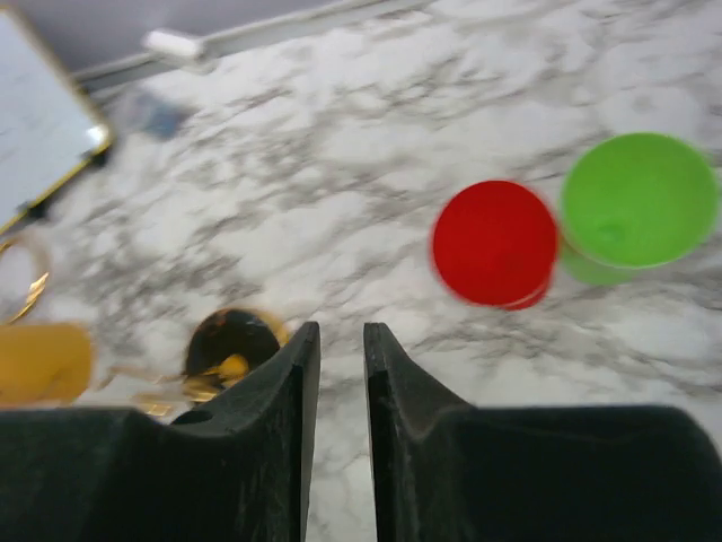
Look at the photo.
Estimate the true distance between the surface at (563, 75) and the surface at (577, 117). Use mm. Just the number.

48

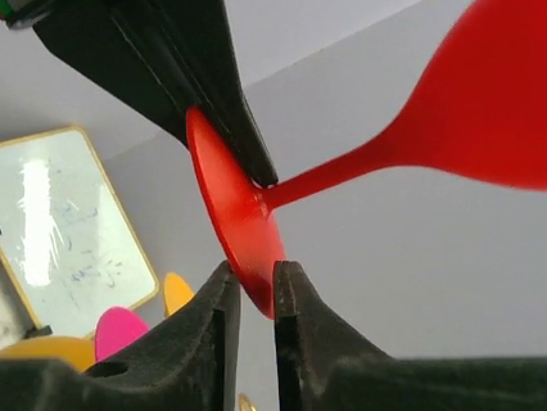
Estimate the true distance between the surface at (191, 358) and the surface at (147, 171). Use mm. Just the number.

858

